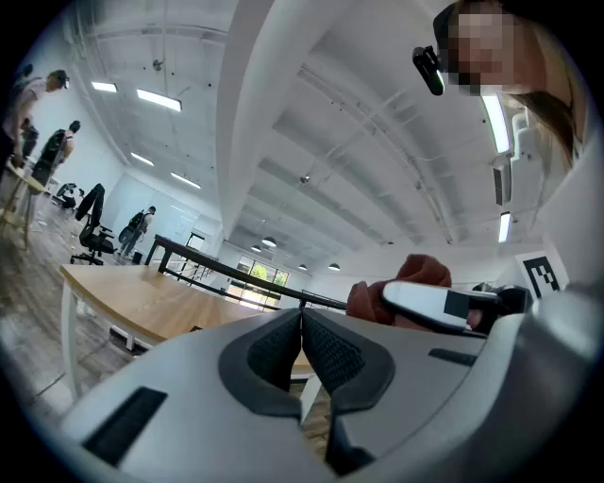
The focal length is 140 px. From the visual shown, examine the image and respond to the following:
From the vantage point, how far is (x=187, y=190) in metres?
4.99

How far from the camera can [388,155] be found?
211.2 centimetres

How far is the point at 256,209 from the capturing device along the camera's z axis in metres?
6.04

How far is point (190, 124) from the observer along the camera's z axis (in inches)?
103.83

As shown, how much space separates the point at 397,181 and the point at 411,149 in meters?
0.94

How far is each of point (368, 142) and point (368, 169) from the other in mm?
671

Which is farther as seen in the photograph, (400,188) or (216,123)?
(400,188)

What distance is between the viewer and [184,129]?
2816 mm

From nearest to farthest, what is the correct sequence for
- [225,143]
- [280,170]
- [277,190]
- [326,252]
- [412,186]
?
[225,143], [412,186], [280,170], [277,190], [326,252]

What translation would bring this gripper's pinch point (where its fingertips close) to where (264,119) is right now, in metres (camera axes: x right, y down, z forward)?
(-0.544, -1.813, 1.611)

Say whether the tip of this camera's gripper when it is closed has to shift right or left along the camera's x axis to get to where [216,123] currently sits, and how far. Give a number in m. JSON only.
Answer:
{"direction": "left", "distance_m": 0.847}

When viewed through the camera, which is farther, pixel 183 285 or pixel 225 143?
pixel 225 143

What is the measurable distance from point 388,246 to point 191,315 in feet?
20.79

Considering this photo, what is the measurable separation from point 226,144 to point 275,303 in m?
7.72

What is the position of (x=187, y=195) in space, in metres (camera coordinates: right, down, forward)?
(-4.931, -1.842, 5.117)

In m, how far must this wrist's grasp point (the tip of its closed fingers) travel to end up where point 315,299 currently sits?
1.64

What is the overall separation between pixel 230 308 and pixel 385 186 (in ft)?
12.28

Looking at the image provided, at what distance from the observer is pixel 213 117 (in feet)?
8.01

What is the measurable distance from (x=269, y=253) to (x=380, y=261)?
18.285ft

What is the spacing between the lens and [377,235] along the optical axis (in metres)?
5.34

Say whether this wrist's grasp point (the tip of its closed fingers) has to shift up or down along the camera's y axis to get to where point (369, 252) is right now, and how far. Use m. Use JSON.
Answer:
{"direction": "down", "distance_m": 0.594}

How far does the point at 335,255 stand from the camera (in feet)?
24.82

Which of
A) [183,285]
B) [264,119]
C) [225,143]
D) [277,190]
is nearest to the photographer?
[183,285]

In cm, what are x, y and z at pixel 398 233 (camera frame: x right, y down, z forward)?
(352.0, -16.7, 457.5)

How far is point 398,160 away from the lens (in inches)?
84.71

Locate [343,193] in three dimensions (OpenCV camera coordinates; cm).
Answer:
(117.8, -124.6, 383.3)

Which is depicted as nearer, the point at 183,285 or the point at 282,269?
the point at 183,285
